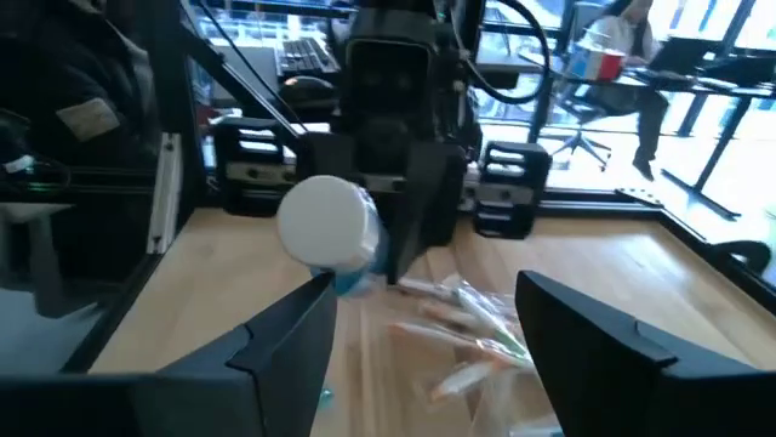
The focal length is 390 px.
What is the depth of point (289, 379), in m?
0.070
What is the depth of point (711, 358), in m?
0.060
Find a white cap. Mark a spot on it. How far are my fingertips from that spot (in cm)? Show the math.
Where the fingertips would meet: at (433, 284), depth: about 10.9 cm
White cap: at (327, 216), depth: about 9.8 cm
Forward = object depth - fingertip depth = 9.8 - 10.9 = -1.1 cm
Right of the fingertips: about -2.7 cm
Down from the fingertips: about -1.9 cm
Total distance = sqrt(forward^2 + right^2 + down^2) = sqrt((-1.1)^2 + (-2.7)^2 + (-1.9)^2) = 3.5 cm
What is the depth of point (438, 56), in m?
0.207
